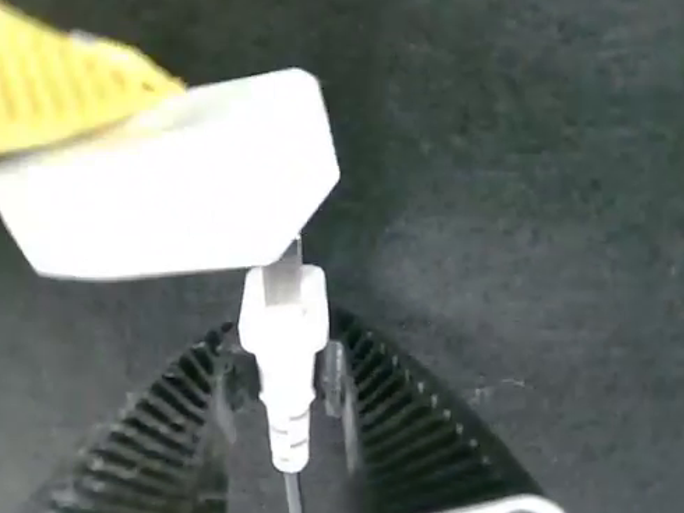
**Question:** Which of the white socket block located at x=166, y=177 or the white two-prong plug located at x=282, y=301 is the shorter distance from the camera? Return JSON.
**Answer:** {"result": "white socket block"}

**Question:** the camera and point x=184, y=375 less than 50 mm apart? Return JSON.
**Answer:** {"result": false}

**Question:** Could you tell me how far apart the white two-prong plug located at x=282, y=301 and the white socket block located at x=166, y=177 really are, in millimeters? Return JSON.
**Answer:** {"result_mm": 34}

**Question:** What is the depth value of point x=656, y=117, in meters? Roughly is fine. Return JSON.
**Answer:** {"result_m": 0.11}

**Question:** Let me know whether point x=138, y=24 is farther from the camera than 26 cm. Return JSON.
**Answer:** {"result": false}

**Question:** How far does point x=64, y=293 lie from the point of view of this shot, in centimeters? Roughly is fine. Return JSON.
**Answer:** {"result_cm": 14}

